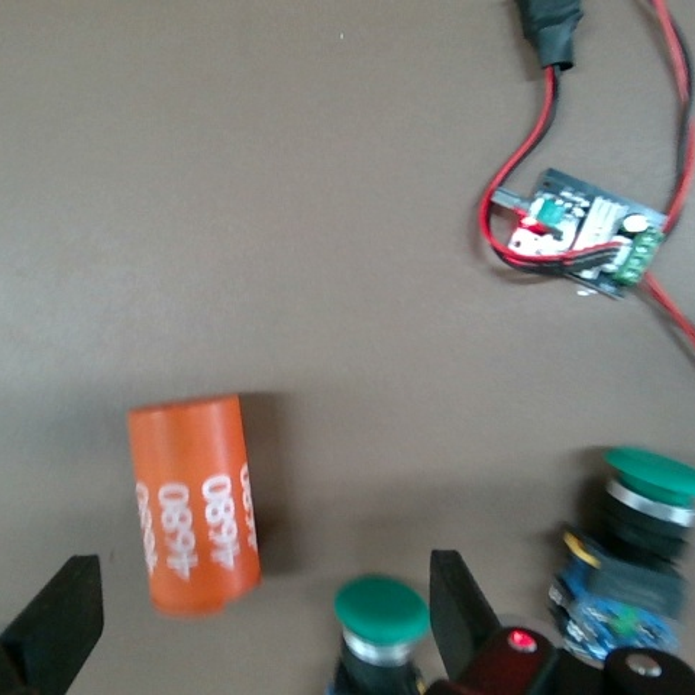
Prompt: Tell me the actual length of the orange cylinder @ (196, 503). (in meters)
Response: About 0.080m

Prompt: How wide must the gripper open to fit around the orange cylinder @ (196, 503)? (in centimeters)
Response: About 4.3cm

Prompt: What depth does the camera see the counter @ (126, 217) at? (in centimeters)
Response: About 24.9cm

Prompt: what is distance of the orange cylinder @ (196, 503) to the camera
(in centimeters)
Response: About 21.2cm

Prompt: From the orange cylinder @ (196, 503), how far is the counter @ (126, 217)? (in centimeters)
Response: About 12.9cm

